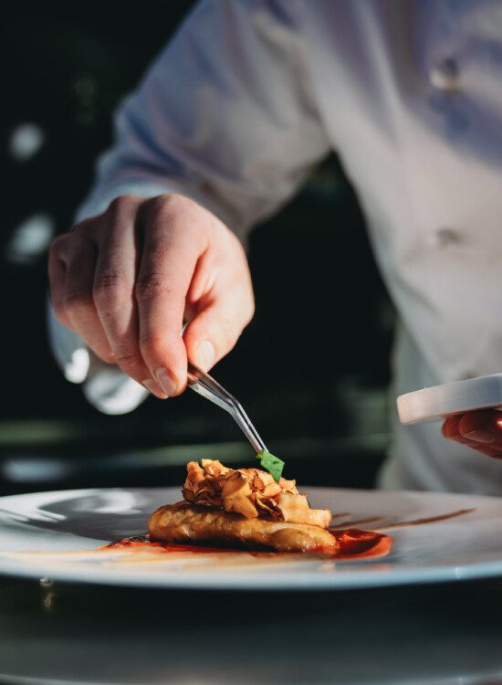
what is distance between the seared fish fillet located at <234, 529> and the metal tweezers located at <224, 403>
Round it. 8 cm
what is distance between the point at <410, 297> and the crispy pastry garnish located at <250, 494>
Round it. 34 cm
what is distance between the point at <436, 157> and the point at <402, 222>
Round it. 6 cm
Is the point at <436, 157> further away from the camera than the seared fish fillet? yes
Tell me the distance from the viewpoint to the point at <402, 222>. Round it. 84 cm
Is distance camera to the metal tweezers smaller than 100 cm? yes
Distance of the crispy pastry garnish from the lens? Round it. 56 cm
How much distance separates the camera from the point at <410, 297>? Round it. 86 cm
